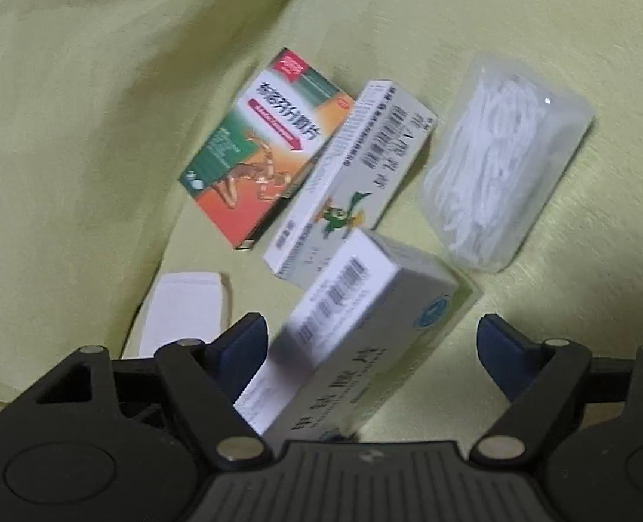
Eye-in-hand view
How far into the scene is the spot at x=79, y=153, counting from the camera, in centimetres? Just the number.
53.6

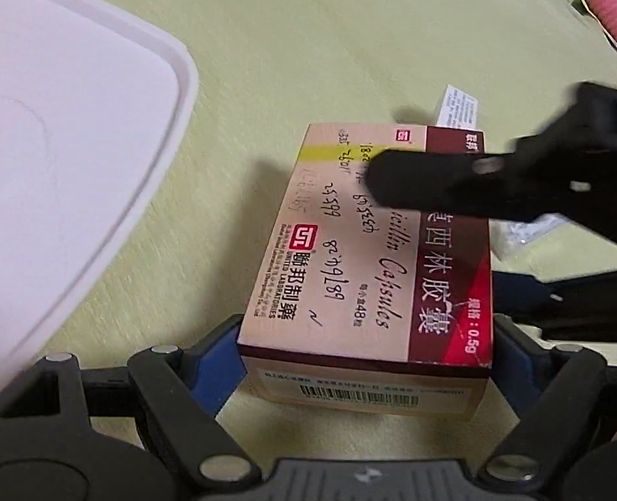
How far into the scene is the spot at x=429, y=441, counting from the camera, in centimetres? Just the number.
18.0

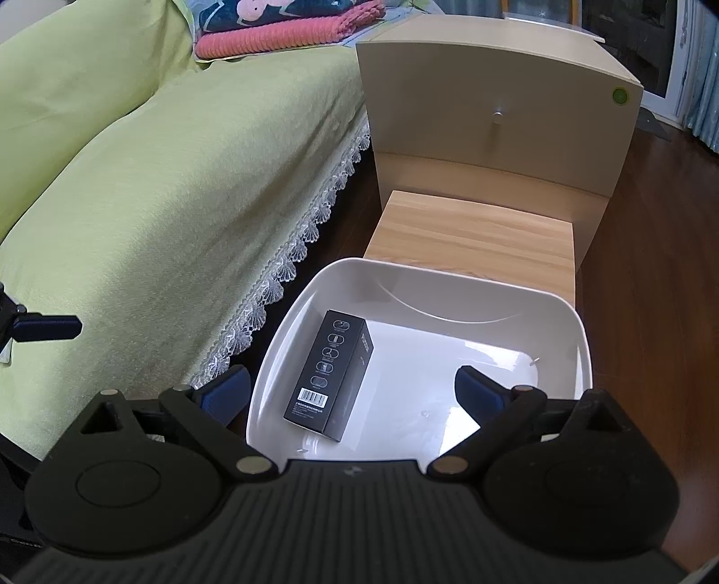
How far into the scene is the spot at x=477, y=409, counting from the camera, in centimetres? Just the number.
10.9

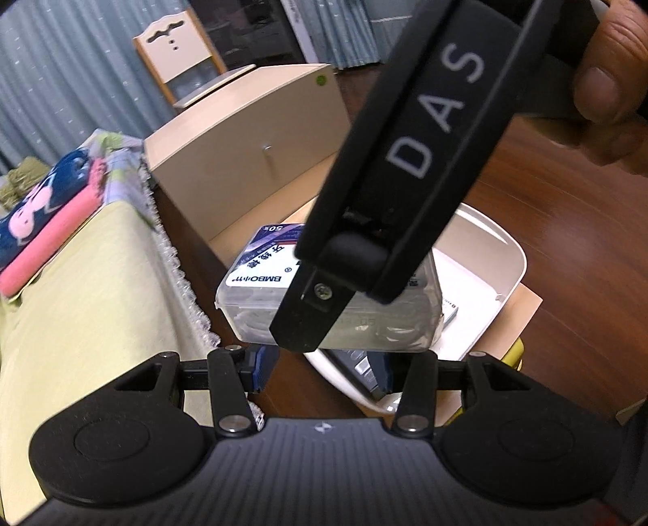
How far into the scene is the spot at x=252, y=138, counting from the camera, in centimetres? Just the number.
52.2

